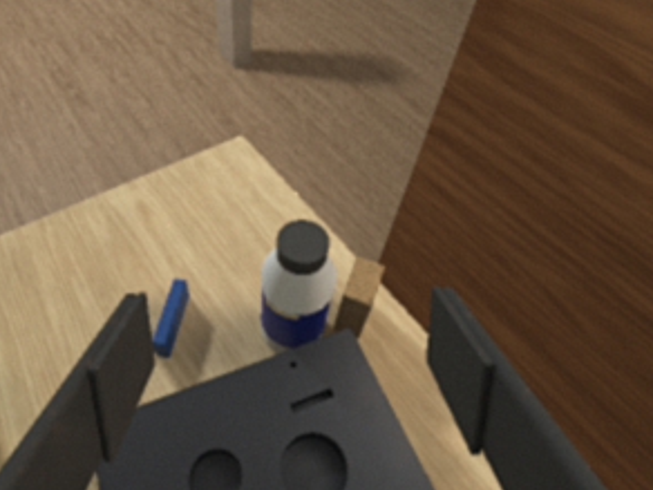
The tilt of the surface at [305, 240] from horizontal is 0 degrees.
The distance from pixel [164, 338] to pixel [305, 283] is 11.2cm.
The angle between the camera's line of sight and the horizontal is 54 degrees.
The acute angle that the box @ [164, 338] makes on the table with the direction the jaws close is 81 degrees.
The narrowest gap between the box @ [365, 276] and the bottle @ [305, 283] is 0.7cm.
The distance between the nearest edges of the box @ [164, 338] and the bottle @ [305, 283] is 5.8cm.
